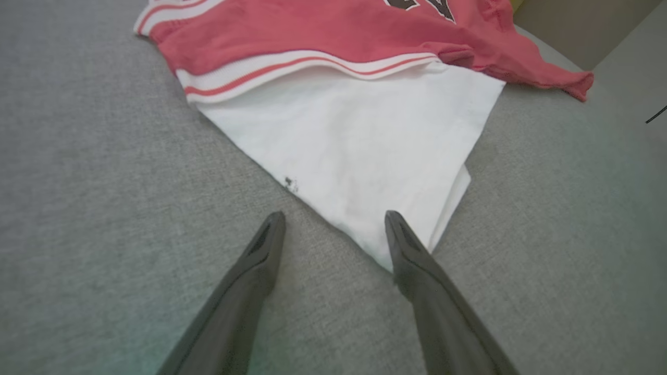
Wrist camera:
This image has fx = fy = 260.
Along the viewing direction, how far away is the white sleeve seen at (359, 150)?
0.127 meters
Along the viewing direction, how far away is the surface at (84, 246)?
0.076 meters
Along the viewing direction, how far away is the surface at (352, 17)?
0.172 meters
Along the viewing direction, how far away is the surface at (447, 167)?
0.129 meters
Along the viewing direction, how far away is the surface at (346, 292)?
0.095 meters
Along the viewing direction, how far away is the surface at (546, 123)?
0.215 meters
